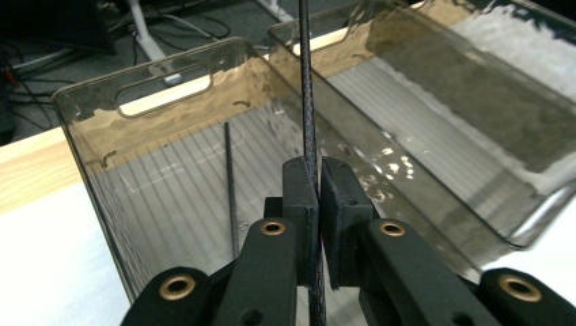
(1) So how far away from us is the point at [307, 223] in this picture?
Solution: Approx. 7.9 cm
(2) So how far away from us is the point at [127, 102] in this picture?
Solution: Approx. 25.2 cm
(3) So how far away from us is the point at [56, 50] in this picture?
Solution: Approx. 136.4 cm
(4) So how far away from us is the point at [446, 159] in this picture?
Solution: Approx. 29.7 cm
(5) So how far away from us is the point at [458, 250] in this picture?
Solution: Approx. 16.4 cm
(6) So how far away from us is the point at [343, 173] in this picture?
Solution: Approx. 9.5 cm
